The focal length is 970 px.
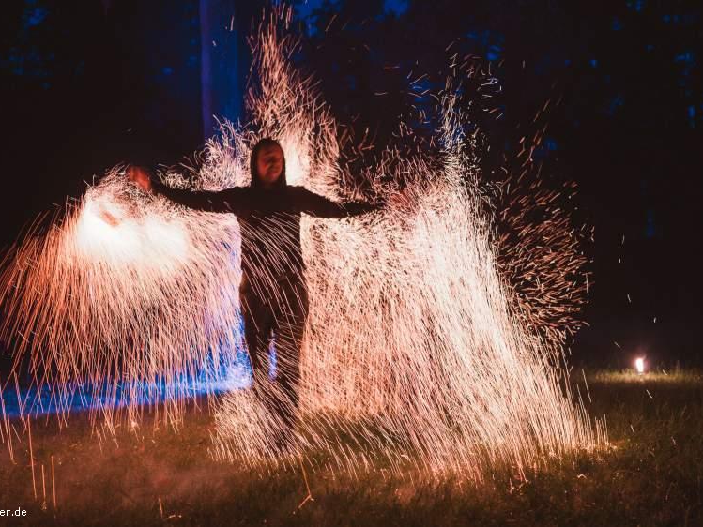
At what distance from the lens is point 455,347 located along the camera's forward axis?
7.61m

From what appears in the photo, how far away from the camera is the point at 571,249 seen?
2437 cm

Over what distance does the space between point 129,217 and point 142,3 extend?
23.6 m

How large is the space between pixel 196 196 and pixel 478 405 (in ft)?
9.02

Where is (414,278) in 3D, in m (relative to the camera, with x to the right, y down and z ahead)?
(0.50, 0.12, 7.79)

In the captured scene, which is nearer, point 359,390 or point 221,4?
point 359,390

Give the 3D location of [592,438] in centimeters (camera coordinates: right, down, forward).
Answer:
(194, 141, 783)

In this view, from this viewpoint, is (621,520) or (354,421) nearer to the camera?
(621,520)

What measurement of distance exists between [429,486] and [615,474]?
4.56 ft

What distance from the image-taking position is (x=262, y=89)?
9556 millimetres

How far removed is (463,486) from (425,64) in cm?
2008

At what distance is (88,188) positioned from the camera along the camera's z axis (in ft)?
27.4

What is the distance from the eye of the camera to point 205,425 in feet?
29.4

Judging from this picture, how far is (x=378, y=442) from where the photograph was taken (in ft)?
25.4

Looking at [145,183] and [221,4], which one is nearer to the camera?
[145,183]

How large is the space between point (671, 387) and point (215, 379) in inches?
225

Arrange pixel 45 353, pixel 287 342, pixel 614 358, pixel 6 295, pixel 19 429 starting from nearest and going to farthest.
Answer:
pixel 287 342, pixel 19 429, pixel 614 358, pixel 45 353, pixel 6 295

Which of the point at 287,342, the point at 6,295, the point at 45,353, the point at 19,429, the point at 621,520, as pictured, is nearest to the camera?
the point at 621,520

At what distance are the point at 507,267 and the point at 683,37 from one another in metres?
17.3

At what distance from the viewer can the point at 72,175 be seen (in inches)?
1007

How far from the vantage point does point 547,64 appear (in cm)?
2676

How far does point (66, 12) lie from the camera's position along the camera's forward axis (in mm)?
27138

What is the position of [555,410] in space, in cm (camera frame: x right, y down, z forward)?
(156, 113, 745)
